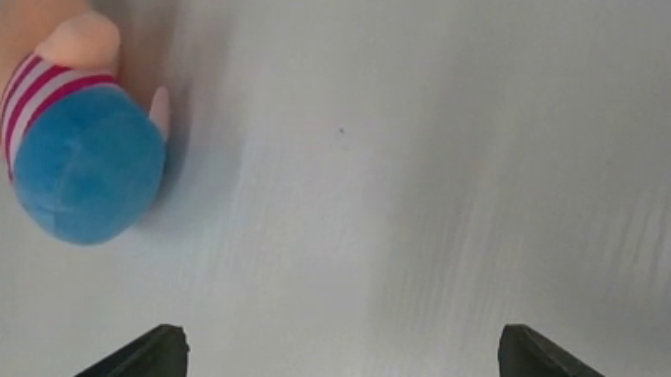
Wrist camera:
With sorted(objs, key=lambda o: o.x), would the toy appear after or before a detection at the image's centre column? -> before
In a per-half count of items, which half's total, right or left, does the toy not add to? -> right
